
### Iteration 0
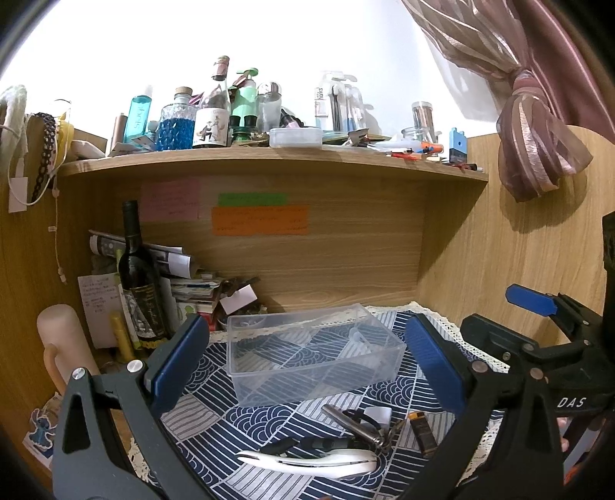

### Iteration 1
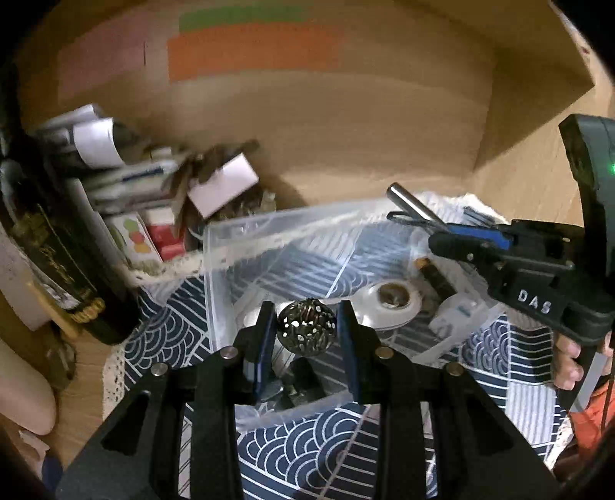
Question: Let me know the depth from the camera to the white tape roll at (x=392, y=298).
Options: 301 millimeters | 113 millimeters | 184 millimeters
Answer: 184 millimeters

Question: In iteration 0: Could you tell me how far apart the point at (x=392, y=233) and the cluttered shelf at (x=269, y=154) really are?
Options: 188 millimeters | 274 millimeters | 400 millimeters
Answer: 400 millimeters

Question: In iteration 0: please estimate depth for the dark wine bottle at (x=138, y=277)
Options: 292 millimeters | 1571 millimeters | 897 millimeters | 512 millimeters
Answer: 292 millimeters

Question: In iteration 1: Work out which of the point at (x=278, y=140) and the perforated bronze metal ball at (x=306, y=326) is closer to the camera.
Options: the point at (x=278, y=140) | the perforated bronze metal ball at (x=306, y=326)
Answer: the perforated bronze metal ball at (x=306, y=326)

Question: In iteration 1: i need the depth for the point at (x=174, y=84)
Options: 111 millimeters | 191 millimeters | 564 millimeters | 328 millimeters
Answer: 191 millimeters

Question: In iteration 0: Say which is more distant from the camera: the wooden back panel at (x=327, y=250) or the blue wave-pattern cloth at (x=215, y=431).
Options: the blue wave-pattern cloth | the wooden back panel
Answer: the wooden back panel

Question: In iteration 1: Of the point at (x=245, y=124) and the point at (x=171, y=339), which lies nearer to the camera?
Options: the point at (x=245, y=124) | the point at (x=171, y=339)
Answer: the point at (x=171, y=339)

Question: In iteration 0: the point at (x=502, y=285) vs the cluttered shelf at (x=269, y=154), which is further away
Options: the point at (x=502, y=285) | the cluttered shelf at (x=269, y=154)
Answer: the point at (x=502, y=285)

